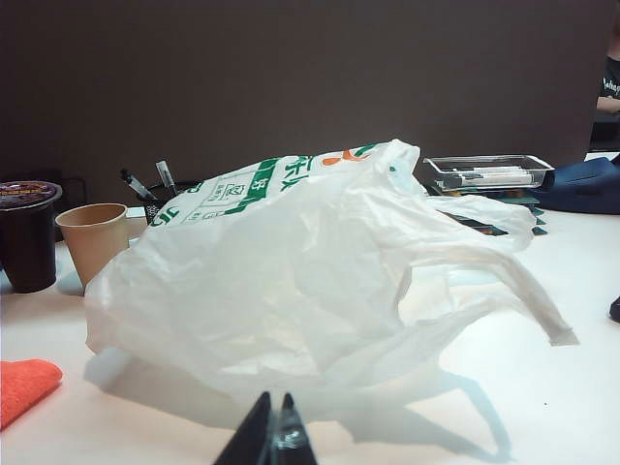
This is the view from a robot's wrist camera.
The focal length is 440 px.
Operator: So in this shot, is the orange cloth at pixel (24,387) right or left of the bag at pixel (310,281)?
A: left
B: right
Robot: A
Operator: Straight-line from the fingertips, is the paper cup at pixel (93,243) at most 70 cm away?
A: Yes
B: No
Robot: A
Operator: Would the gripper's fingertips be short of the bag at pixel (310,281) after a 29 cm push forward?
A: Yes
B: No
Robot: B
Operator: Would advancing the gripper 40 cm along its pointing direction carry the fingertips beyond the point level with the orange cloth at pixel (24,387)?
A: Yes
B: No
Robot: A
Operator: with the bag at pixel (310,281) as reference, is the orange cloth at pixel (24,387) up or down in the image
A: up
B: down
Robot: B
